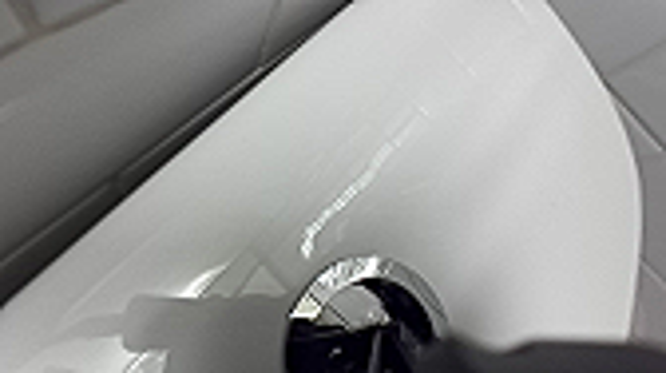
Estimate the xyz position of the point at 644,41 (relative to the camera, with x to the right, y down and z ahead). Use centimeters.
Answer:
(21.5, -10.6, 24.0)

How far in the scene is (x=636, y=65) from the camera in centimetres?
25.1

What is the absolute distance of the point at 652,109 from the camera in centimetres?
26.1

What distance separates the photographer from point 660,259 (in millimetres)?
336

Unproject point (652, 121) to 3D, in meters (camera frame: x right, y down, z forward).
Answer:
(0.244, -0.057, 0.266)

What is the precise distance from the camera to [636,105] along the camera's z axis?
10.47 inches

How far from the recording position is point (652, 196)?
0.987ft

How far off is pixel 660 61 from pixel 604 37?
0.125 feet

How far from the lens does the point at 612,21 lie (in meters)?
0.24

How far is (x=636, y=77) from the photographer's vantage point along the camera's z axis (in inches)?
10.05

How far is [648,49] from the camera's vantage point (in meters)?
0.24
